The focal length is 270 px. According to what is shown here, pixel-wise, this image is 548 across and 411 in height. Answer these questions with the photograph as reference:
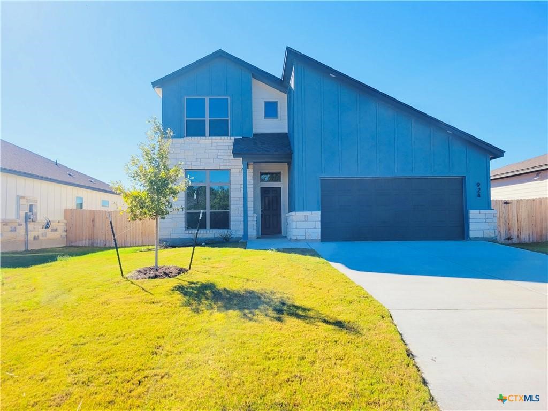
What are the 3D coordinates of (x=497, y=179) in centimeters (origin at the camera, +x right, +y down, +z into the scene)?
(1397, -165, 1709)

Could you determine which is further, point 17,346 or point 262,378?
point 17,346

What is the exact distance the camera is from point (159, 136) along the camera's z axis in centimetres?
622

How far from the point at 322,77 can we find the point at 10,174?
13.8m

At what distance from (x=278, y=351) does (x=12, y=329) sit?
10.6ft

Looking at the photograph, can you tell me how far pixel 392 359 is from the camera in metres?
2.65

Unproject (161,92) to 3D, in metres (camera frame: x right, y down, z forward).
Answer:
(-5.18, -5.21, 12.66)

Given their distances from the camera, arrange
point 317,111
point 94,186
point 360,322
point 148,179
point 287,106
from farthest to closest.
point 94,186 → point 287,106 → point 317,111 → point 148,179 → point 360,322

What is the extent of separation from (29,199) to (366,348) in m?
15.9

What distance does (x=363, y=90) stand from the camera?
10.8 m

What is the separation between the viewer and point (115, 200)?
862 inches

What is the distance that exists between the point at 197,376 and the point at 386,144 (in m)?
10.5

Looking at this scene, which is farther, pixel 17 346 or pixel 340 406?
pixel 17 346

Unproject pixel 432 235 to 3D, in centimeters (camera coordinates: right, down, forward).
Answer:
(620, 116, 1071)

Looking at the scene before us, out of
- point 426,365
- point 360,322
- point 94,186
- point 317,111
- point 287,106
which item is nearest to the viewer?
point 426,365

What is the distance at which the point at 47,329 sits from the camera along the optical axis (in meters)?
3.26

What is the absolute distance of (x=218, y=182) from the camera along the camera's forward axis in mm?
12469

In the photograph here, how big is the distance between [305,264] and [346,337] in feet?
11.1

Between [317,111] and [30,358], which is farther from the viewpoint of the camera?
[317,111]

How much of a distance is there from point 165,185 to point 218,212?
6.39 meters

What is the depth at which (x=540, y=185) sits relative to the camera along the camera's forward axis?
1420 centimetres

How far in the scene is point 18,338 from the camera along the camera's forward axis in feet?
10.2

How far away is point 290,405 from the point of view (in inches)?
83.1
